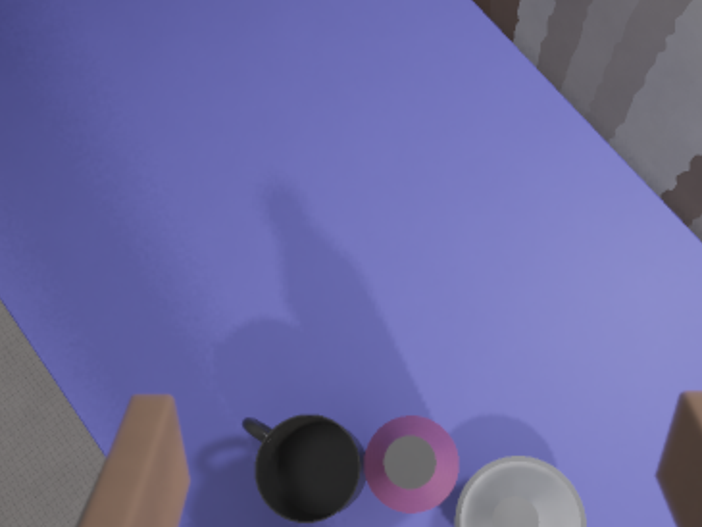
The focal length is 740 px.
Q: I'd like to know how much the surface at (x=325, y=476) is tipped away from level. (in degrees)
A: 0°.
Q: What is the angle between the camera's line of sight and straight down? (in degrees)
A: 17°.
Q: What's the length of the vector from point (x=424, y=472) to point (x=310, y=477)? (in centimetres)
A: 21.3 cm.
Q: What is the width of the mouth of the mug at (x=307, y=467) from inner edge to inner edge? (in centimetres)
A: 7.4 cm.
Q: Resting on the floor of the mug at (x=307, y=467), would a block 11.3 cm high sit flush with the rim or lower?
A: No.
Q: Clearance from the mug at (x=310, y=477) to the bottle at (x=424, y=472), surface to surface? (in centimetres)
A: 0.7 cm.
